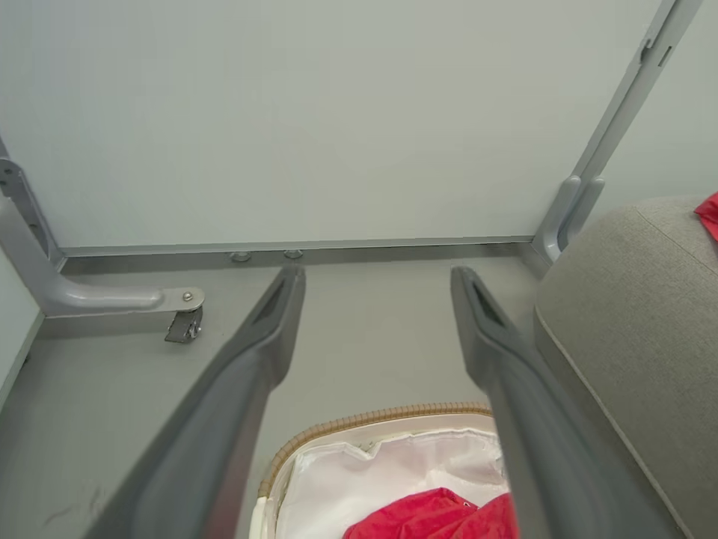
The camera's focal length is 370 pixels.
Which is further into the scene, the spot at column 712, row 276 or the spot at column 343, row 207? The spot at column 343, row 207.
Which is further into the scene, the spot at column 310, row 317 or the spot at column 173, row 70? The spot at column 310, row 317.
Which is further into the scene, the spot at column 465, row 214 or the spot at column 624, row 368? The spot at column 465, row 214.
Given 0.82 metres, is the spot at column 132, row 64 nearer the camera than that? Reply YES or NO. YES.
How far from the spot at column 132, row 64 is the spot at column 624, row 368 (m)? 0.733 metres.
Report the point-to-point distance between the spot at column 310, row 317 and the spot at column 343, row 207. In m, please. 0.212 metres.
